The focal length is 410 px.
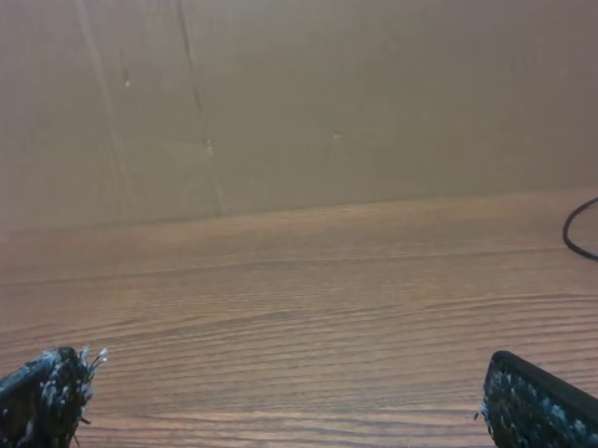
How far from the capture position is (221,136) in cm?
60.4

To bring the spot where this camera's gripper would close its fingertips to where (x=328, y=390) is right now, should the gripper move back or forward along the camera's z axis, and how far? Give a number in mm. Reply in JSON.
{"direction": "forward", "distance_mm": 224}

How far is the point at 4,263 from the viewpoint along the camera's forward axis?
59.0cm

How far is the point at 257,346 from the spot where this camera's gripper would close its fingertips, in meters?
0.29

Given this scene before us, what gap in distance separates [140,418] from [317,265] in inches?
9.80

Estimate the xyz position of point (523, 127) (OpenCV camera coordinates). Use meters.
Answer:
(0.320, -0.137, 0.578)

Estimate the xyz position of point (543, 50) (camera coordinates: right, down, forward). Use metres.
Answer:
(0.321, -0.228, 0.531)

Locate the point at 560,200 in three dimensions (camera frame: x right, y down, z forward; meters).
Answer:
(0.363, -0.032, 0.567)

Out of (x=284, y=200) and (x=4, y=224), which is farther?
(x=4, y=224)

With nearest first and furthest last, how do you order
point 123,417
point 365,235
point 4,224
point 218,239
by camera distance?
point 123,417 < point 365,235 < point 218,239 < point 4,224

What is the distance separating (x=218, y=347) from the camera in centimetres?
37.5

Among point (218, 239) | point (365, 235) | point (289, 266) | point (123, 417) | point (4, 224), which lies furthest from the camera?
point (4, 224)

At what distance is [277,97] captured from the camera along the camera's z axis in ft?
1.89

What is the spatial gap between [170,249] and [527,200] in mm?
512

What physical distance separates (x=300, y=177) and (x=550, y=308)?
0.37 m

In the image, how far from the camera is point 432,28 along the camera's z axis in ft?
1.73

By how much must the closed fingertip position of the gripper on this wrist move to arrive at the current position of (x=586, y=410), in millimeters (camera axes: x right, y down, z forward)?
(50, -4, -28)

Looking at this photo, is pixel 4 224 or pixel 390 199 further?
pixel 4 224

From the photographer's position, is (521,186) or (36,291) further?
(521,186)

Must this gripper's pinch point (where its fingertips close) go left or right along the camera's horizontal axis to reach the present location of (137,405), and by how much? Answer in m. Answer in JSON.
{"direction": "left", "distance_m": 0.129}

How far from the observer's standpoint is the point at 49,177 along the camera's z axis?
645 millimetres

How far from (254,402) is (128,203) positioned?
0.46 m

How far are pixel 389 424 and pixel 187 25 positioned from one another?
20.86 inches

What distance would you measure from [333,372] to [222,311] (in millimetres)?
144

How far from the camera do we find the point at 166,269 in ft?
1.71

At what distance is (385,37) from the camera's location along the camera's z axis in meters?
0.54

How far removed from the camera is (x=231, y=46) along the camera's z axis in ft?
1.80
